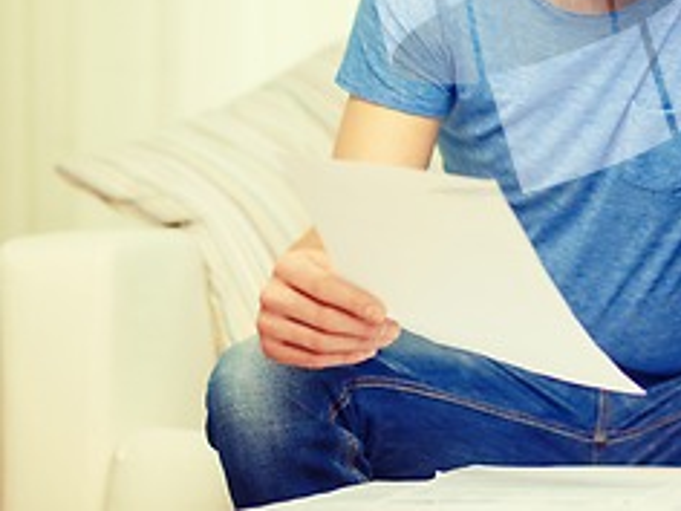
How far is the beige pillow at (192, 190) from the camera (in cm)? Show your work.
Edges: (59, 174), (341, 50)
Physical size ≈ 26.1 cm
Size in pixels = √((341 - 59)² + (174 - 50)²) = 308 px
Focal length ≈ 3680 px
Distance from the camera = focal length · physical size / size in pixels = 3680 · 26.1 / 308 = 311.8 cm
